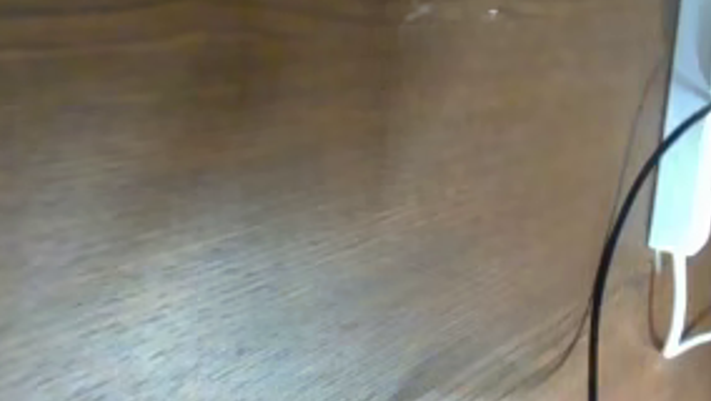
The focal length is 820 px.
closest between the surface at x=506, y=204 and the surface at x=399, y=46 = surface at x=399, y=46
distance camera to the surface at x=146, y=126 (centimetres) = 17.4
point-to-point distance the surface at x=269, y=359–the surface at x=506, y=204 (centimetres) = 14.2
